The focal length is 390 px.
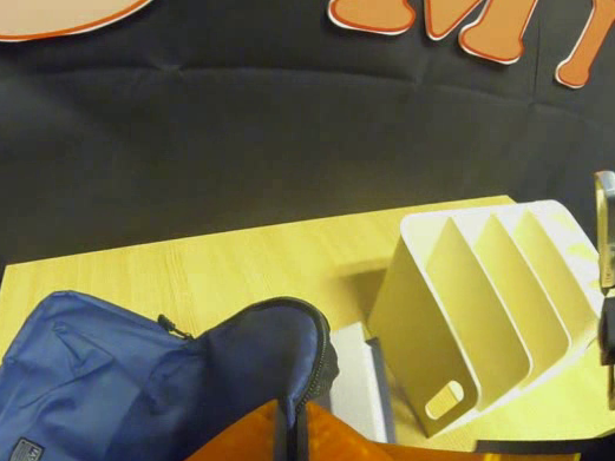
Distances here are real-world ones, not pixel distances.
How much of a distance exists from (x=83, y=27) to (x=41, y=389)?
422mm

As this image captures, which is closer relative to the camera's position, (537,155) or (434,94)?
(434,94)

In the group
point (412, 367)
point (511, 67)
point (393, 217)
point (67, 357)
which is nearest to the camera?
point (67, 357)

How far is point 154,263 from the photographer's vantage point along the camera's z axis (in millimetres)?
562

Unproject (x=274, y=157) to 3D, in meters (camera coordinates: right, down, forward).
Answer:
(-0.047, -0.121, 0.535)

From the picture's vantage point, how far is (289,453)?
0.097 m

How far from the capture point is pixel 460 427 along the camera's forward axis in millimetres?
417

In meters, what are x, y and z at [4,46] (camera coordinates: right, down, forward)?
(-0.317, -0.237, 0.259)

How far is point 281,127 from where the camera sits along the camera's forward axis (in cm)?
49.7

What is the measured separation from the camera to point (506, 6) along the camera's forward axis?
1.352 ft

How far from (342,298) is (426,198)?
330 millimetres

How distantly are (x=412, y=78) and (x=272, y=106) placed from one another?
21.3 cm

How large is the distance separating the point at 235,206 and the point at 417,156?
1.081 ft

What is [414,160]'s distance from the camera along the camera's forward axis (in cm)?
64.5

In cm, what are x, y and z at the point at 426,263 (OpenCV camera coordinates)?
(16.3, 4.9, 49.5)

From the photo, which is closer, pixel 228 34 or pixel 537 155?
pixel 228 34

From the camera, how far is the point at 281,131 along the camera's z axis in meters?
0.503

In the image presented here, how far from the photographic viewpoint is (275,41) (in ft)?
1.273

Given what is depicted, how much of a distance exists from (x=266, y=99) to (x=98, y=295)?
40.1 cm

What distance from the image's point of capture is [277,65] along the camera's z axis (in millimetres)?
415

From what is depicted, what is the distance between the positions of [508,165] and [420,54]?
17.27 inches

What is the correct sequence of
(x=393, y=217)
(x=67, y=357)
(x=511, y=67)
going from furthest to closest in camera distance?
1. (x=393, y=217)
2. (x=511, y=67)
3. (x=67, y=357)

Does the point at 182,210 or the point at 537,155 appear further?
the point at 537,155
